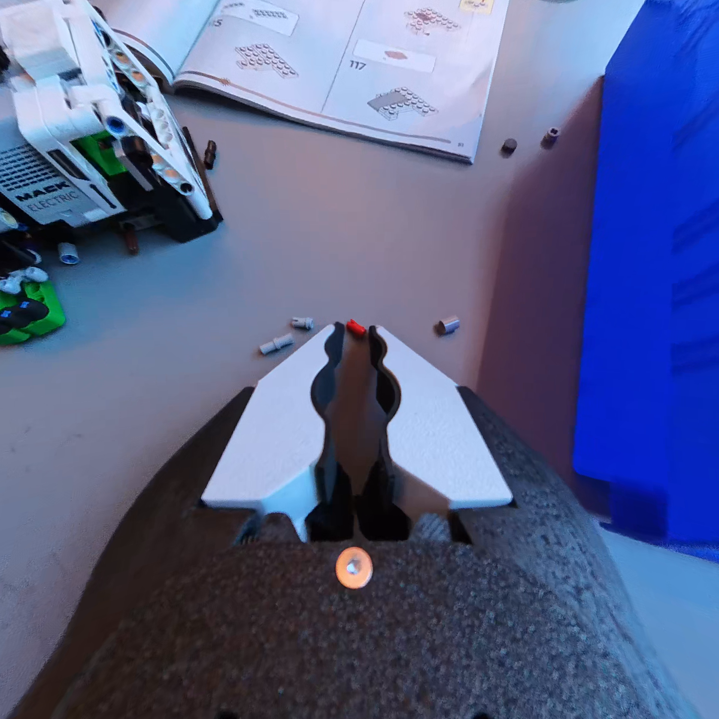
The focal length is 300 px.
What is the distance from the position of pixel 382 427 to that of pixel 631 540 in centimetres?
11.9

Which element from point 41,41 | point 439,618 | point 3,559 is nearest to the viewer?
point 439,618

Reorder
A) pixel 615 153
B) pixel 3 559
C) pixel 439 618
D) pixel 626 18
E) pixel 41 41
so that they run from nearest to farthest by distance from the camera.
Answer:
pixel 439 618 → pixel 41 41 → pixel 3 559 → pixel 615 153 → pixel 626 18

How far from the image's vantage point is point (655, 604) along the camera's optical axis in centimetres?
12.6

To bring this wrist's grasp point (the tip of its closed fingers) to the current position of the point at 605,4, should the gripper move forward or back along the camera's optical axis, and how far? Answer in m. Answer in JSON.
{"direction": "forward", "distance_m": 0.069}

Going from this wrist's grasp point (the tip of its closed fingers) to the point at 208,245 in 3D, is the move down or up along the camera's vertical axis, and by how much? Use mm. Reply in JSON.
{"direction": "up", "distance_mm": 48}

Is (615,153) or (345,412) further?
(615,153)

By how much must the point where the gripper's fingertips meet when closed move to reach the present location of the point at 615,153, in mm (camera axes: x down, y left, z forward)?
(-97, -141, 13)

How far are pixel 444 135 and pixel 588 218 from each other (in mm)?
98

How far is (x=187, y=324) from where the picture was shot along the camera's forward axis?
15.4 centimetres

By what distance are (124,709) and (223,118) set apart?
25.1 cm

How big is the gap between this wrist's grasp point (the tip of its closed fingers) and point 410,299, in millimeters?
34

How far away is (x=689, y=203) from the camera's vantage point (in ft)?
0.35

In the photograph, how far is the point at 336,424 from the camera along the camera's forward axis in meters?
0.14

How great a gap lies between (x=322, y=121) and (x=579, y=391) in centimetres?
21.0

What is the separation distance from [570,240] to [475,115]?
0.10 meters

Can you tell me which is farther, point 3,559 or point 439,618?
point 3,559

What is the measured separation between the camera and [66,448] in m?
0.14

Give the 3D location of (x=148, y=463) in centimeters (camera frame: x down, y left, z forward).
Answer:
(4.7, 9.6, 13.7)

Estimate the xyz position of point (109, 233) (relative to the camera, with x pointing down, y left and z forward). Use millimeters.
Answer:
(-69, 138, 166)

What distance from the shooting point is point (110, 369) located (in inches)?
5.80

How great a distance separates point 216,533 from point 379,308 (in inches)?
4.87

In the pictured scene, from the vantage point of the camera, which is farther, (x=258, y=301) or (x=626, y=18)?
(x=626, y=18)

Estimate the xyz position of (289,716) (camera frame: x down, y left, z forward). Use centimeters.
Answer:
(4.3, 0.8, 3.6)

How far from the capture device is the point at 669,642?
0.12m

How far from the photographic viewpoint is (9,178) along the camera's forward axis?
113 mm

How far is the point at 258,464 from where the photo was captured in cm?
7.1
